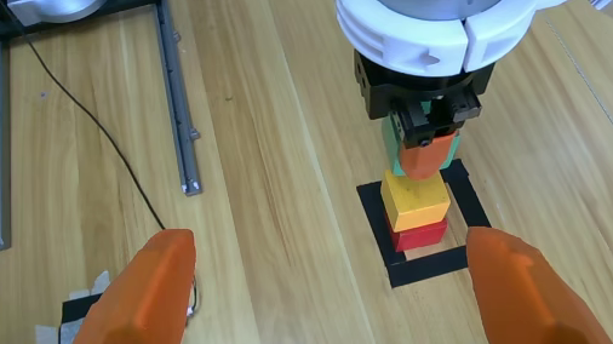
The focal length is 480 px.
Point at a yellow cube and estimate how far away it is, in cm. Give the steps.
Pixel: (416, 202)
Opposite edges: (385, 203), (445, 188)
Size in the image = √((445 - 385)² + (203 - 188)²) = 62 px
True size ≈ 4.6 cm
Distance = focal length · true size / size in the image = 480 · 4.6 / 62 = 35.6 cm
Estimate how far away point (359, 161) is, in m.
0.46
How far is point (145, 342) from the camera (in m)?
0.10
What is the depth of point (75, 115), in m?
0.50
